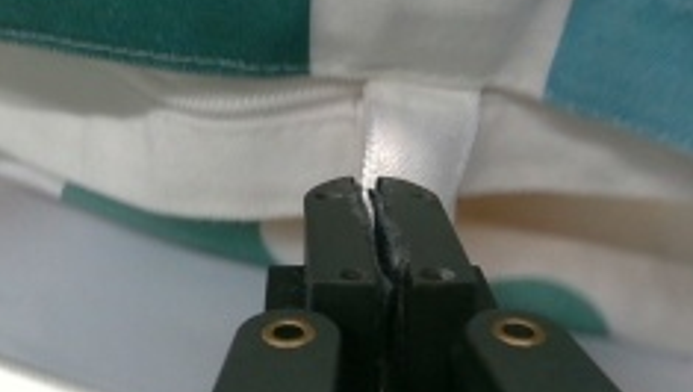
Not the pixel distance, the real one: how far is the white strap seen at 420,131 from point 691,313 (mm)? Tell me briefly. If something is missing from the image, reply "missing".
That's roughly 104 mm.
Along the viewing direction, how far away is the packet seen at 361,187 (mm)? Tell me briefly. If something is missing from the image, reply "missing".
missing
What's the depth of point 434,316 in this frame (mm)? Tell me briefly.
Approximately 78 mm.
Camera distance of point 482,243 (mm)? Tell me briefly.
Around 192 mm.
